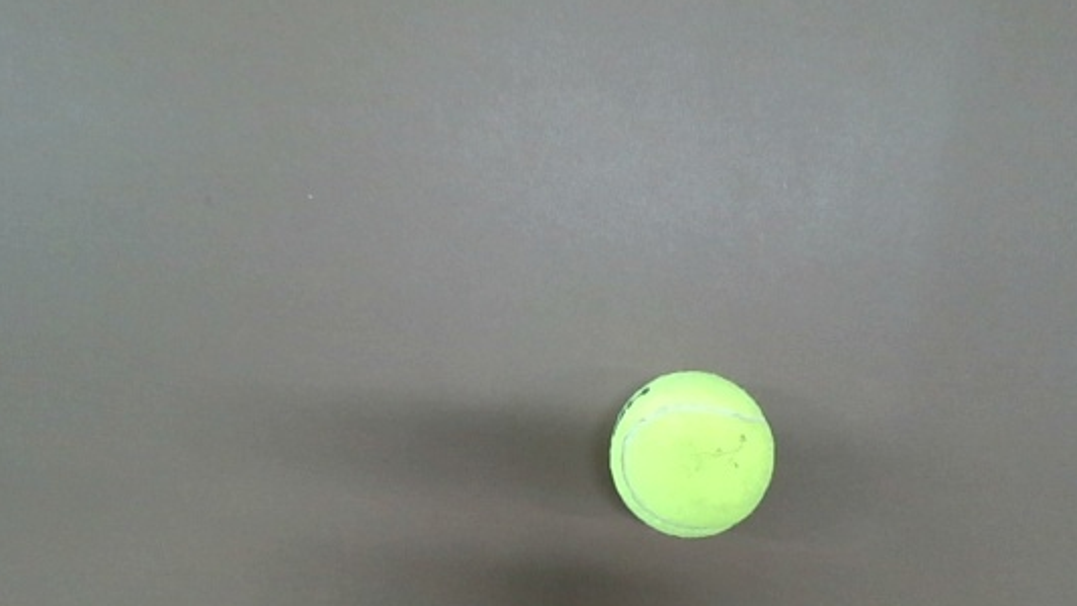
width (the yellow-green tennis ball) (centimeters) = 6.4
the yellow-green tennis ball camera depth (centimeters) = 29.9
